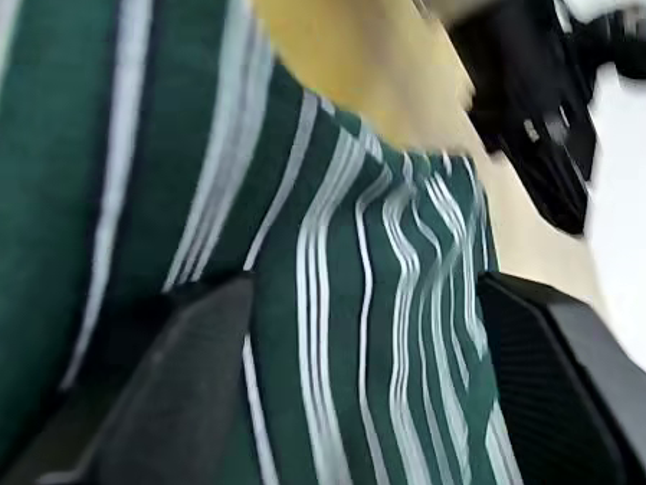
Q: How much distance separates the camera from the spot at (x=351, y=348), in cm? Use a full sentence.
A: The estimated depth of the spot at (x=351, y=348) from the camera is 14.4 cm.
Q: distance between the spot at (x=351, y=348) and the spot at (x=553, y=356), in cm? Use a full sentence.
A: A straight line from the spot at (x=351, y=348) to the spot at (x=553, y=356) would be 8.4 cm long.
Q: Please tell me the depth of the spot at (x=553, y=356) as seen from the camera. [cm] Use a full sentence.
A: From where the picture was taken, the spot at (x=553, y=356) is about 6.6 cm away.
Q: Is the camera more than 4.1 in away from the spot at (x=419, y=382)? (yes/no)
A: yes
